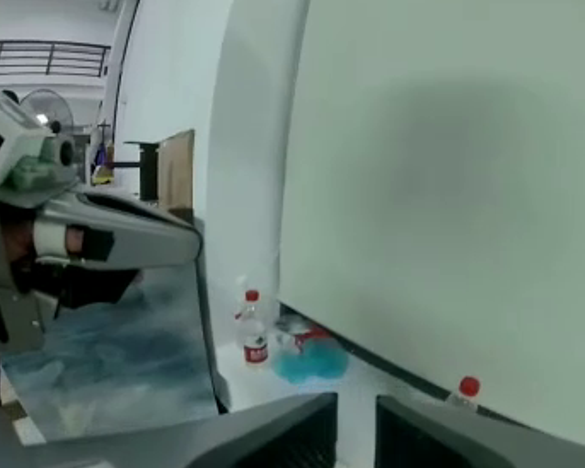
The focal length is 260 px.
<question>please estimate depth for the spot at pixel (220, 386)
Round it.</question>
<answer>81 centimetres</answer>
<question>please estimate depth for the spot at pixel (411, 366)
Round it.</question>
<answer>48 centimetres</answer>
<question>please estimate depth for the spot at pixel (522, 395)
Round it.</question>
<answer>29 centimetres</answer>
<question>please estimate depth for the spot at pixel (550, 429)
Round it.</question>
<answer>24 centimetres</answer>
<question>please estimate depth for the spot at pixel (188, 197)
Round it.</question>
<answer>73 centimetres</answer>
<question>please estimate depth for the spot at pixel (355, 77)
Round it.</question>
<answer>55 centimetres</answer>
